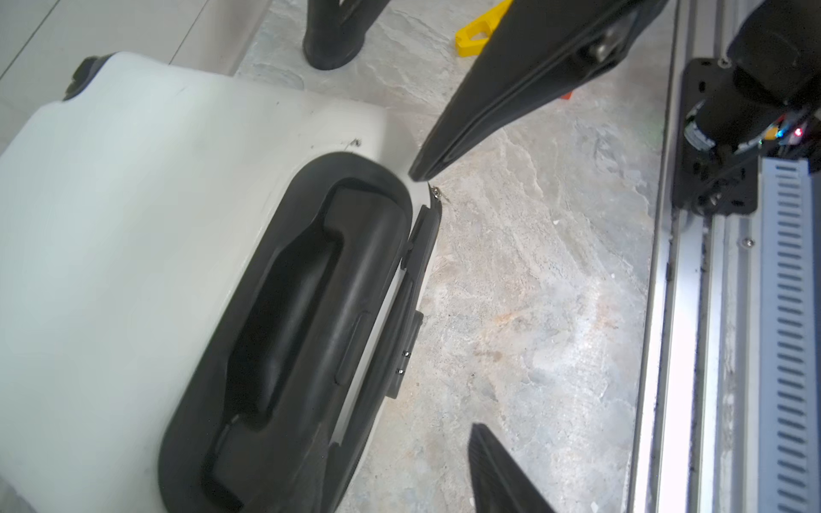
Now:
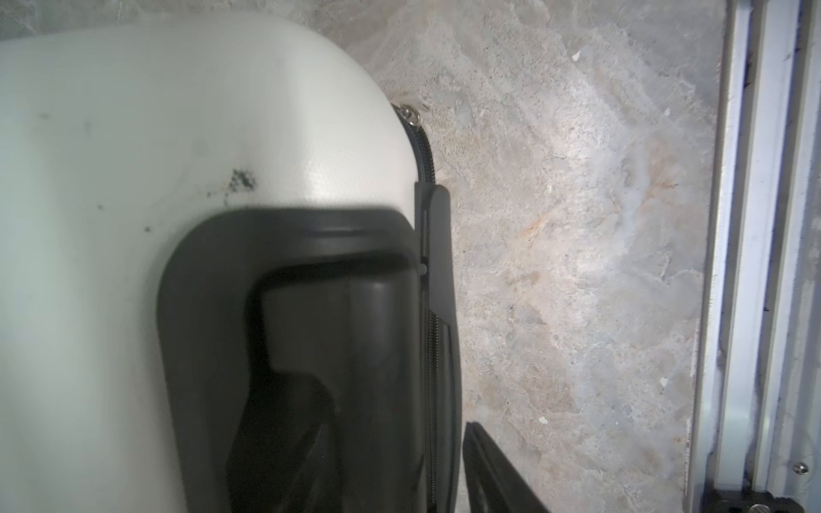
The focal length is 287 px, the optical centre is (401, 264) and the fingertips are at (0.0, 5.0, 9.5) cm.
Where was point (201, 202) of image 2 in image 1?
[337, 145]
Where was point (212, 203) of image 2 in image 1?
[341, 146]
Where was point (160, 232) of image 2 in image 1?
[316, 150]
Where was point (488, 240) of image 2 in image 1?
[469, 314]
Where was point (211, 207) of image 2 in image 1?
[340, 148]
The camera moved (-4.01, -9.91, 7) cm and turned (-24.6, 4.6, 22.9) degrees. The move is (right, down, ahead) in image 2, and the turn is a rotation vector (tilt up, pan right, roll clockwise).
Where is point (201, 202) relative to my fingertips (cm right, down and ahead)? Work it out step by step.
Match in image 1: (337, 145)
Lens distortion: small, but non-square pixels can throw off triangulation
Estimated depth ≈ 8.0 cm
Right of the camera = (x − centre x) × depth / focal length = (201 − 401) × 8.0 / 287 = -5.6 cm
Down from the camera = (y − centre y) × depth / focal length = (202 − 264) × 8.0 / 287 = -1.7 cm
From the fingertips = (right, down, depth) − fingertips = (-5.6, -1.7, 8.0) − (0.0, 5.0, 9.5) = (-5.6, -6.7, -1.5) cm
Between the fingers? no
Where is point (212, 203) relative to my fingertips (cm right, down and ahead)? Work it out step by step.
Match in image 1: (341, 146)
Lens distortion: small, but non-square pixels can throw off triangulation
Estimated depth ≈ 8.0 cm
Right of the camera = (x − centre x) × depth / focal length = (212 − 401) × 8.0 / 287 = -5.3 cm
Down from the camera = (y − centre y) × depth / focal length = (203 − 264) × 8.0 / 287 = -1.7 cm
From the fingertips = (right, down, depth) − fingertips = (-5.3, -1.7, 8.0) − (0.0, 5.0, 9.5) = (-5.3, -6.7, -1.5) cm
Between the fingers? no
